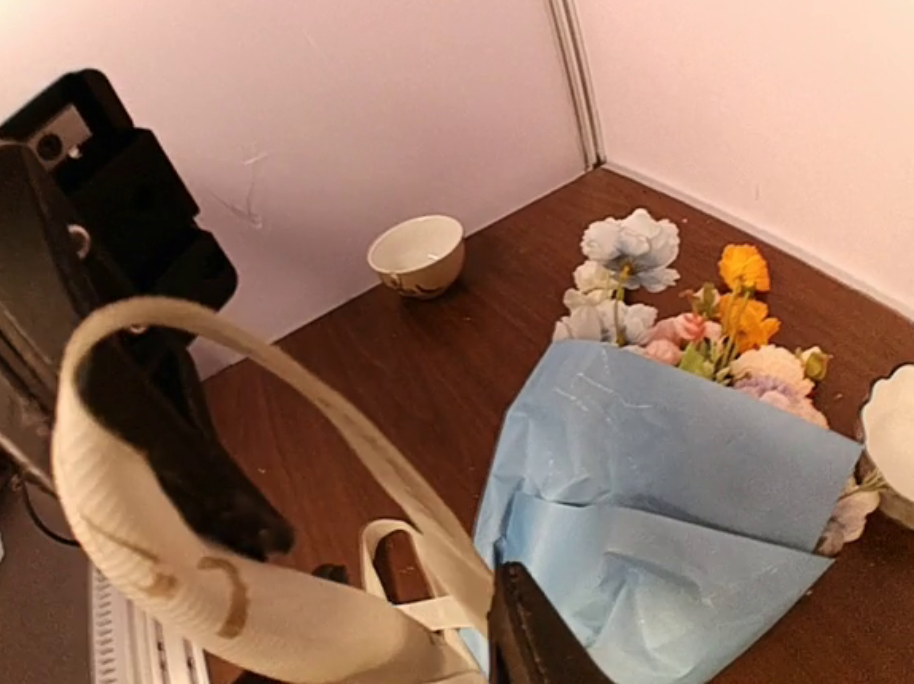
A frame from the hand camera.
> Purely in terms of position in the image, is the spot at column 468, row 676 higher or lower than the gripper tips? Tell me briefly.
In the image, the spot at column 468, row 676 appears lower than the gripper tips.
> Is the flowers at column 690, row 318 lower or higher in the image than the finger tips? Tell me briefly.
In the image, the flowers at column 690, row 318 appears higher than the finger tips.
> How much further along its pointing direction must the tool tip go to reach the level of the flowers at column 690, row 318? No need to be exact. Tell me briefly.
Around 32 cm forward.
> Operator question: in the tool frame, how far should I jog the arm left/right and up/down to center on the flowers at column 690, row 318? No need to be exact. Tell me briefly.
It's 23 cm to the right and 10 cm down.
